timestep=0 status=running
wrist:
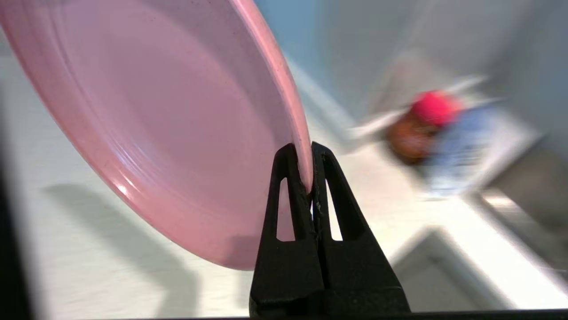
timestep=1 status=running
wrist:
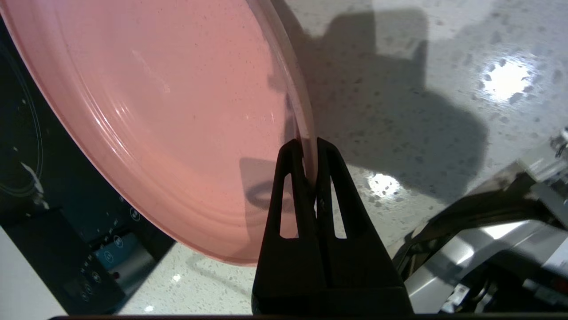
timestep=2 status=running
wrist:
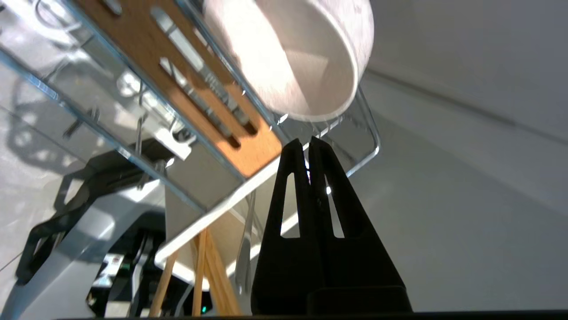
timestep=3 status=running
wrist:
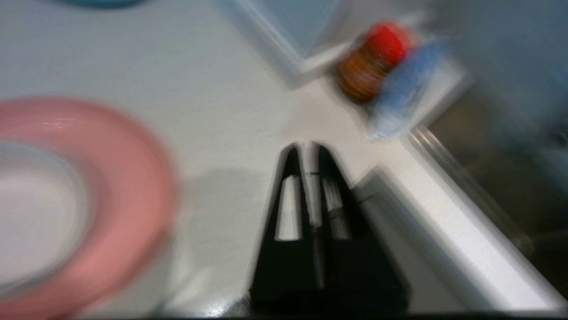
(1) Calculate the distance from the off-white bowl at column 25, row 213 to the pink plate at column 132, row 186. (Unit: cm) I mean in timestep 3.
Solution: around 8.4 cm
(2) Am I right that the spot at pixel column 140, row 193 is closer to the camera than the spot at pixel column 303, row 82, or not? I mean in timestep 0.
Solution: yes
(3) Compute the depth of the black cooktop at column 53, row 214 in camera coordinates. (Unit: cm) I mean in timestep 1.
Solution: around 31.2 cm
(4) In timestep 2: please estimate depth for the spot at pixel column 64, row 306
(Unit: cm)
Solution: around 62.1 cm
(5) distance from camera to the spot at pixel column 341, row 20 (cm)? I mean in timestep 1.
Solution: around 13.6 cm
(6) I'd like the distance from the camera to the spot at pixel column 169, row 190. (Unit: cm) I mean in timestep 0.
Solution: around 22.0 cm
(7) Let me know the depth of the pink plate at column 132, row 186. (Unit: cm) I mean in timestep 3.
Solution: around 28.1 cm
